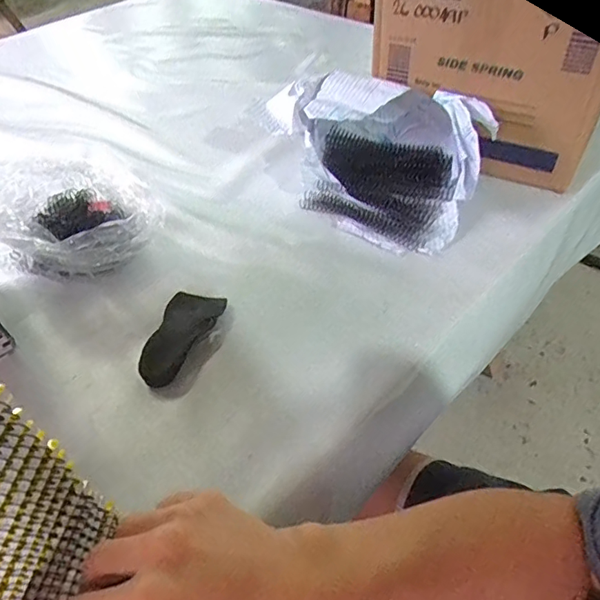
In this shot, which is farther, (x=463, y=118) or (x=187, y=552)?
(x=463, y=118)

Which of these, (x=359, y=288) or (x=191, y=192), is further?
(x=191, y=192)

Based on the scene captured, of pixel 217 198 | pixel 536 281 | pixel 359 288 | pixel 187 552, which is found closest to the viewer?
pixel 187 552

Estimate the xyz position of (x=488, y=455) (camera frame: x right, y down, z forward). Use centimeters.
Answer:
(45.3, 37.3, 120.0)

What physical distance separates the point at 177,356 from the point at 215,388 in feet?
0.17

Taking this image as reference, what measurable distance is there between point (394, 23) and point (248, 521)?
1.838 ft

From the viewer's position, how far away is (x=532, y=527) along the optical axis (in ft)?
0.93

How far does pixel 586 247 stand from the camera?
0.87m

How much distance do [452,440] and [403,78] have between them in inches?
35.04

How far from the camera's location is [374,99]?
578 millimetres

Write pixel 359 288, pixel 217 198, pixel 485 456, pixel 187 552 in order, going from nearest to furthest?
1. pixel 187 552
2. pixel 359 288
3. pixel 217 198
4. pixel 485 456

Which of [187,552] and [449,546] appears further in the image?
[449,546]

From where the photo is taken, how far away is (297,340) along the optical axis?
19.36 inches

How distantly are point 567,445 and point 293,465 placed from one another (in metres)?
1.05

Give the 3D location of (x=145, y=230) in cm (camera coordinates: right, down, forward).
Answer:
(-15.9, -7.2, 51.7)

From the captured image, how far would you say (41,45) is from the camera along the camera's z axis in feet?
3.62

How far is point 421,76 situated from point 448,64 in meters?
0.04

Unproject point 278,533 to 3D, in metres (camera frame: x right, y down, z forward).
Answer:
(-0.011, 0.118, 0.252)

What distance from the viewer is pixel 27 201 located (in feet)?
1.79

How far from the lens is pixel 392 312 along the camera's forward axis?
19.97 inches

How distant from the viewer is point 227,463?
16.15 inches

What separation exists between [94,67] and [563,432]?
139.2 cm

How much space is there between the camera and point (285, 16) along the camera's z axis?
119.7 cm
